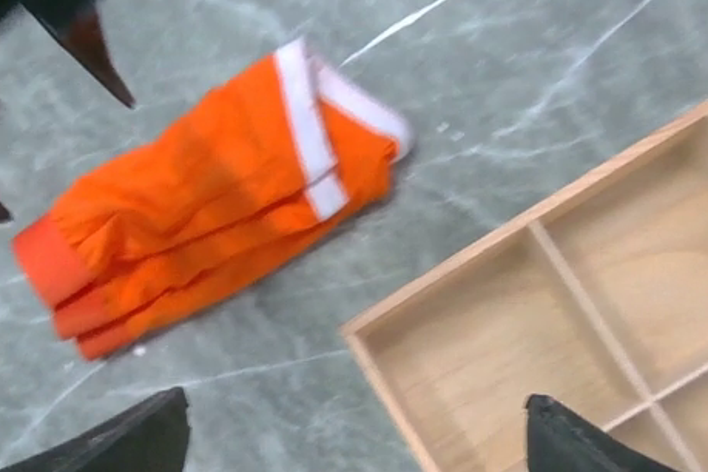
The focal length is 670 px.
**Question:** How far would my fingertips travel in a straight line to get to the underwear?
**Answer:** 27.0 cm

